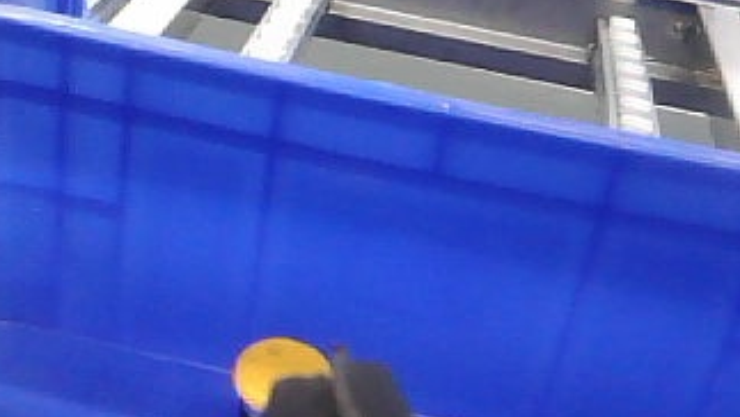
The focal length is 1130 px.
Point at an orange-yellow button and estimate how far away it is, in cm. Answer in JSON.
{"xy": [289, 356], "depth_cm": 43.3}
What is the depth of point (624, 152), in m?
0.445
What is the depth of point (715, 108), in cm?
96.1
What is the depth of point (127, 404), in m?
0.503
